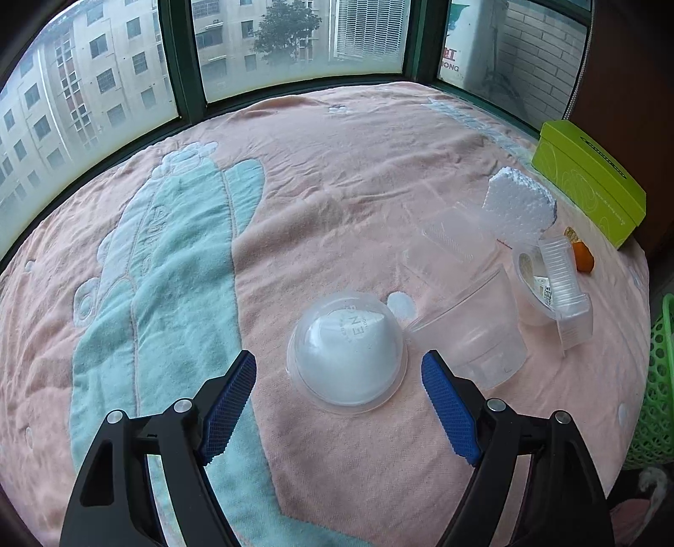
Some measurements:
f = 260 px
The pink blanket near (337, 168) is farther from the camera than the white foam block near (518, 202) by 3.4 in.
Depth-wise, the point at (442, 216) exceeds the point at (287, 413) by 3.4 in.
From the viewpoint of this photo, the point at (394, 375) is 5.4 in away.
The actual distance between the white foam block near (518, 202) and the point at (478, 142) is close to 9.2 in.
